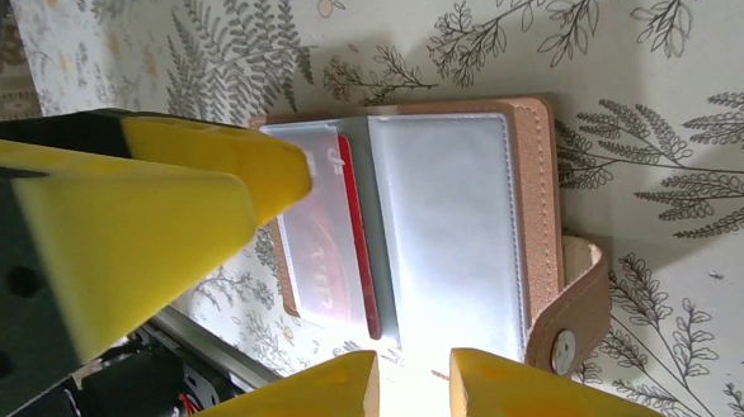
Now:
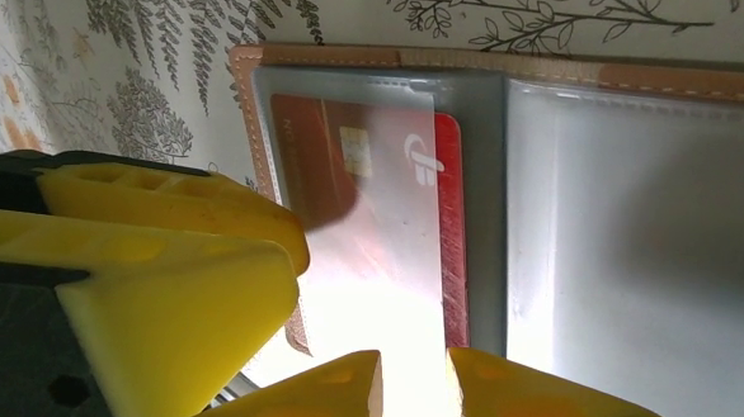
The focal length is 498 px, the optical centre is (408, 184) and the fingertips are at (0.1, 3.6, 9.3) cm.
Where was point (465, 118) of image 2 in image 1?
[352, 137]
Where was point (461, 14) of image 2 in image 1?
[353, 90]
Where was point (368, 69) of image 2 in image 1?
[314, 120]
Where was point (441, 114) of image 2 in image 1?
[340, 135]
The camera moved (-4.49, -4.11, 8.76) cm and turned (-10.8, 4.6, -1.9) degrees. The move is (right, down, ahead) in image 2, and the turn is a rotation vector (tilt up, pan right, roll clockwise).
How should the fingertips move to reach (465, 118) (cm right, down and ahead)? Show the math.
Match in image 1: (352, 137)
Lens distortion: small
With the camera's turn undone = (352, 137) rotated by (10.8, -4.6, 1.9) degrees = (311, 35)
Parallax in x = 311 − 465 = -154 px
Pixels from centre = 311 − 408 = -97 px
Depth = (focal length × move right − pixels from centre × move ahead) ÷ parallax = (498 × (-4.49) − (-97) × 8.76) ÷ (-154) = (-2236.02 − (-849.72)) ÷ (-154) = -1386.3 ÷ (-154) = 9.0 cm
Right of the camera = (x − centre x) × depth ÷ focal length = (465 − 408) × 9.0 ÷ 498 = 1.0 cm
Down from the camera = (y − centre y) × depth ÷ focal length = (118 − 184) × 9.0 ÷ 498 = -1.2 cm
Offset = (right, down, depth) − fingertips = (1.0, -1.2, 9.0) − (0.1, 3.6, 9.3) = (0.9, -4.8, -0.3) cm
Between the fingers? no
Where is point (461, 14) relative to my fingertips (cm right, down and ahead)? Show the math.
Match in image 1: (353, 90)
Lens distortion: small
With the camera's turn undone = (353, 90) rotated by (10.8, -4.6, 1.9) degrees = (313, -17)
Parallax in x = 313 − 461 = -148 px
Pixels from centre = 313 − 408 = -95 px
Depth = (focal length × move right − pixels from centre × move ahead) ÷ parallax = (498 × (-4.49) − (-95) × 8.76) ÷ (-148) = (-2236.02 − (-832.2)) ÷ (-148) = -1403.82 ÷ (-148) = 9.5 cm
Right of the camera = (x − centre x) × depth ÷ focal length = (461 − 408) × 9.5 ÷ 498 = 1.0 cm
Down from the camera = (y − centre y) × depth ÷ focal length = (14 − 184) × 9.5 ÷ 498 = -3.2 cm
Offset = (right, down, depth) − fingertips = (1.0, -3.2, 9.5) − (0.1, 3.6, 9.3) = (0.9, -6.8, 0.2) cm
Between the fingers? no
